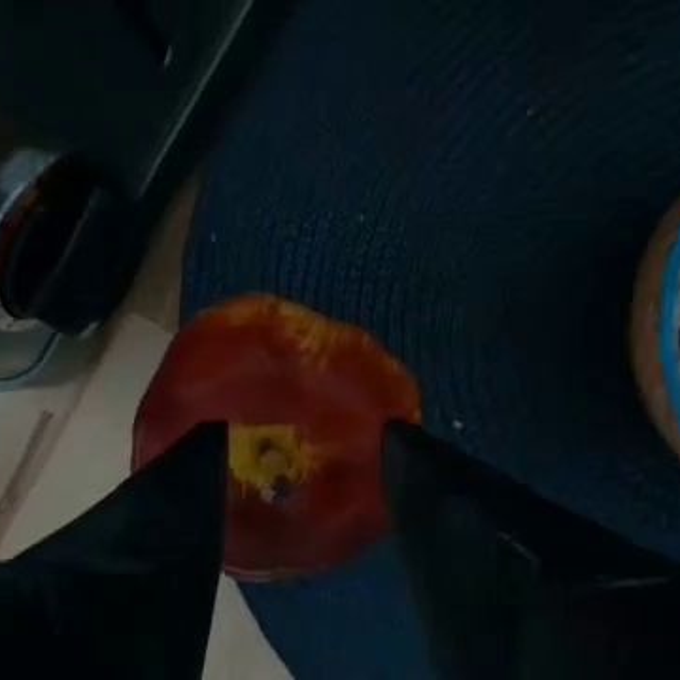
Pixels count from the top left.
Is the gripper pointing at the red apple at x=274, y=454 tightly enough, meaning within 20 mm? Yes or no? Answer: yes
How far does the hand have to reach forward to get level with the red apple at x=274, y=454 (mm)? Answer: 7 mm forward.
